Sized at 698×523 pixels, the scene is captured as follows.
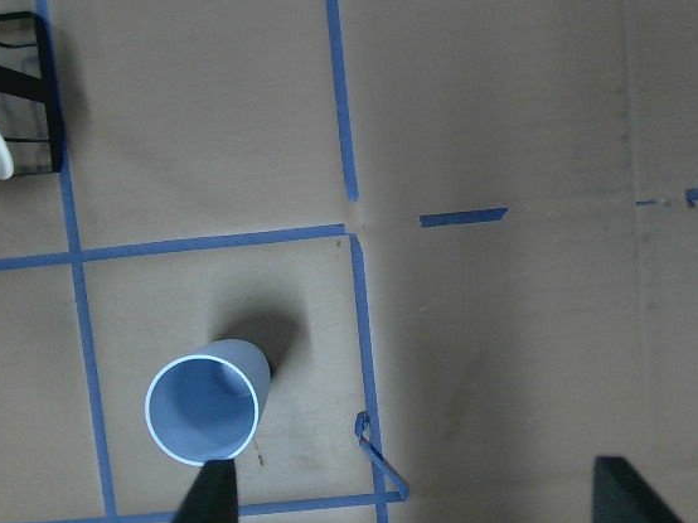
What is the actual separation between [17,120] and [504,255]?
42.4 cm

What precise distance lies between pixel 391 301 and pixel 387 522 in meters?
0.197

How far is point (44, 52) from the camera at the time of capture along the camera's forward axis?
489 mm

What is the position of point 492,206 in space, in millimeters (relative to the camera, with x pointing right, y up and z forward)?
(120, 47, 484)

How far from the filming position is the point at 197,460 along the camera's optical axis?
1.371 feet

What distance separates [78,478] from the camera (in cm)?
53.0

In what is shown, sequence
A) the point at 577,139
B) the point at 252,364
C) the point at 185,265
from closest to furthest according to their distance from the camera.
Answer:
the point at 252,364, the point at 577,139, the point at 185,265

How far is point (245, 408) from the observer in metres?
0.498

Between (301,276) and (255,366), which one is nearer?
(255,366)

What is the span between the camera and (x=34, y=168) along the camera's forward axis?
19.68 inches

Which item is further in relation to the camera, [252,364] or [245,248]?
[245,248]

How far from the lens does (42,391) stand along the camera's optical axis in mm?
523

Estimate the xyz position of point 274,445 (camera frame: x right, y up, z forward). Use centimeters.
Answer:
(-6.6, -16.1, 51.8)

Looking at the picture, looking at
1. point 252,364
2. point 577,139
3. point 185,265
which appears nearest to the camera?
point 252,364

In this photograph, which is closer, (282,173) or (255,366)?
(255,366)

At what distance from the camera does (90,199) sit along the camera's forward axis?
0.503 meters

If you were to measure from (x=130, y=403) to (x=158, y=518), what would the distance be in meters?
0.107

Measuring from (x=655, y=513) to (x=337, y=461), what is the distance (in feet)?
1.397

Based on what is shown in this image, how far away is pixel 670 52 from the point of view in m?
0.462

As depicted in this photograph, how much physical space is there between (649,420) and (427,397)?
19.3cm

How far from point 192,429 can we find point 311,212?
0.195 meters

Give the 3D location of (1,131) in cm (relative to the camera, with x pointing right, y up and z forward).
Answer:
(-29.0, 10.9, 49.7)

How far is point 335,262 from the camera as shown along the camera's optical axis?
0.497 metres
